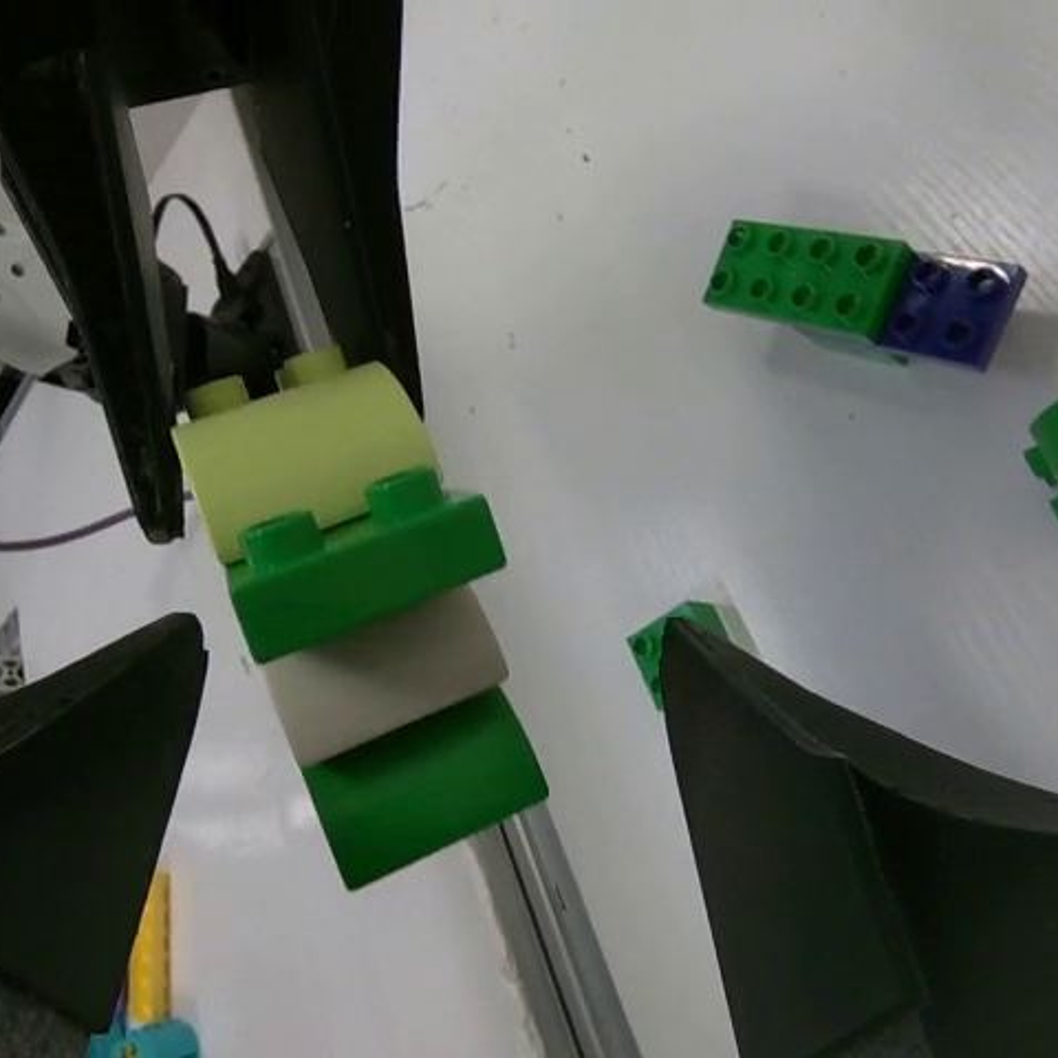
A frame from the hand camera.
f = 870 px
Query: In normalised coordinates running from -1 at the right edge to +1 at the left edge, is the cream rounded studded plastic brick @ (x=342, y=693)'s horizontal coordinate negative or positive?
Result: positive
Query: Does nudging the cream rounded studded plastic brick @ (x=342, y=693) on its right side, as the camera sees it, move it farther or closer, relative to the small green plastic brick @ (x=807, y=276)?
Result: farther
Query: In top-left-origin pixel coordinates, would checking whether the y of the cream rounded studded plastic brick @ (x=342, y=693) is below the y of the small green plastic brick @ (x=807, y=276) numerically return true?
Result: no
